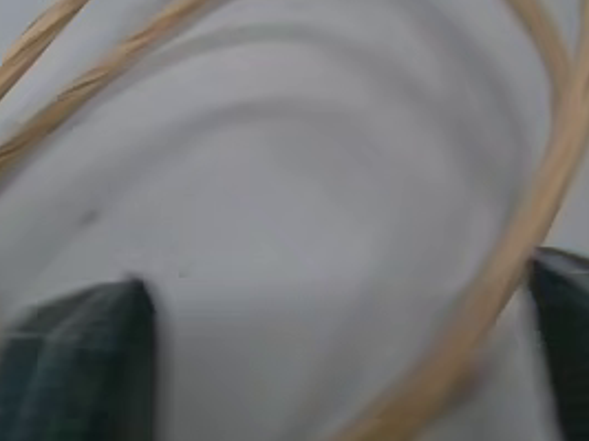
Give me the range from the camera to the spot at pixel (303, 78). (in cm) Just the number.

13.7

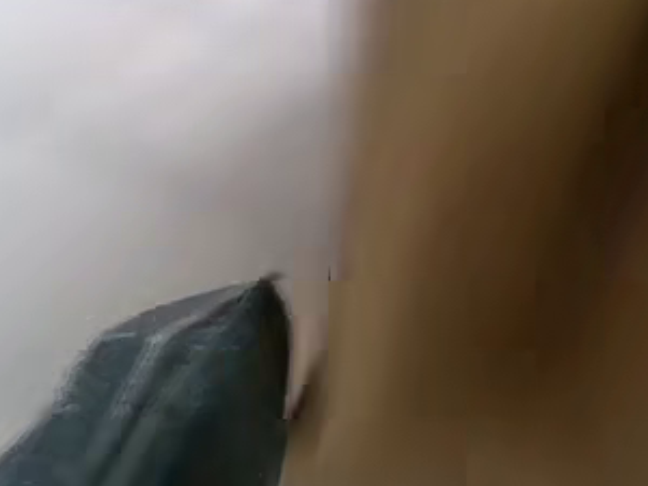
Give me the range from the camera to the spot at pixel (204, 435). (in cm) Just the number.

7.1

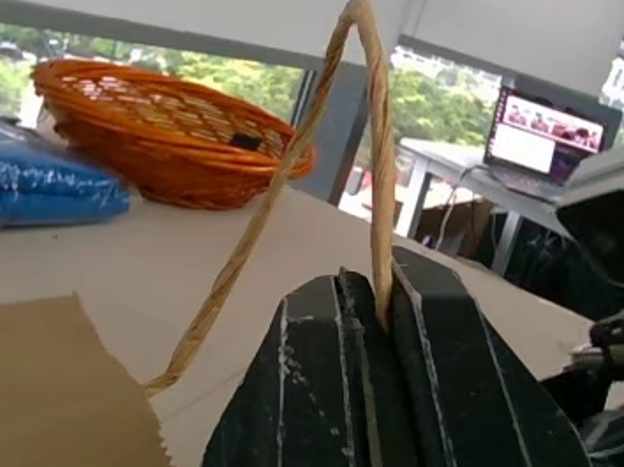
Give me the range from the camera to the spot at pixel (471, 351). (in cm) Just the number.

6.8

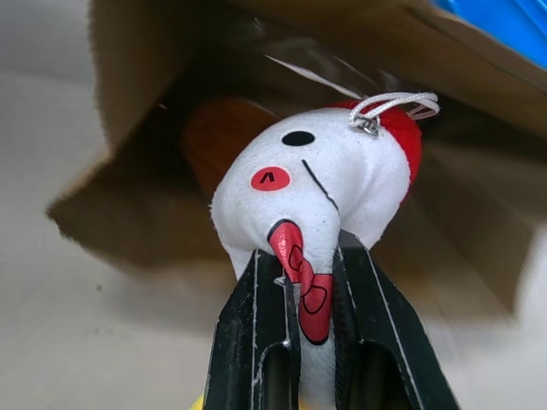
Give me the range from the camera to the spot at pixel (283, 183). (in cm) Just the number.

8.7

